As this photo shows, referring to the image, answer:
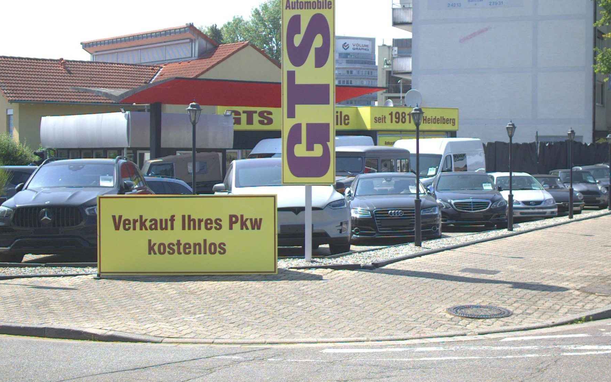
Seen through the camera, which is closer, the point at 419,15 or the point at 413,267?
the point at 413,267

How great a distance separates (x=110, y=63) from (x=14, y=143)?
38.1 ft

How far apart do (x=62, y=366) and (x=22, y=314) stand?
10.7 ft

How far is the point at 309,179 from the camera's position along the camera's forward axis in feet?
53.3

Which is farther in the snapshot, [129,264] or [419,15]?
[419,15]

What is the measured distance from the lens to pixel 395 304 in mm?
13438

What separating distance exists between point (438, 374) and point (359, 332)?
2.62 meters

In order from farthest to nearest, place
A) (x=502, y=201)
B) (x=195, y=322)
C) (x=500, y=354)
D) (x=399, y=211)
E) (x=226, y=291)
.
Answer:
(x=502, y=201) → (x=399, y=211) → (x=226, y=291) → (x=195, y=322) → (x=500, y=354)

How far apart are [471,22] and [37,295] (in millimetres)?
53120

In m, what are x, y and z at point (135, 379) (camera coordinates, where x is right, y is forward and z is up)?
(-1.33, 9.16, -1.46)

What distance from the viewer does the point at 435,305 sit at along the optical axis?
1333 centimetres

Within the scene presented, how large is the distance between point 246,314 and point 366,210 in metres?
10.4

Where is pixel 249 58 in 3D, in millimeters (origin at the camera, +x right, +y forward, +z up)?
(-2747, 57194, 6416)

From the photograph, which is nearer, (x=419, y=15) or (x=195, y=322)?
(x=195, y=322)

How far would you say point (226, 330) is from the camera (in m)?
12.1

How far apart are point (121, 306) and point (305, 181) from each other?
374 centimetres

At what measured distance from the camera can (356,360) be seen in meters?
10.2

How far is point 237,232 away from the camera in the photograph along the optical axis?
15.5 m

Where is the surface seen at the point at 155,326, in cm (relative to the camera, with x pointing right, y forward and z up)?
(-155, 1215, -139)

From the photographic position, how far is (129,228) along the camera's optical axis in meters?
15.5

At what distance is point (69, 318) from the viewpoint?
12632 millimetres

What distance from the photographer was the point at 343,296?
1395 centimetres

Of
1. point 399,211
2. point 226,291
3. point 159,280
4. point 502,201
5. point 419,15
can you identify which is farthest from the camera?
point 419,15
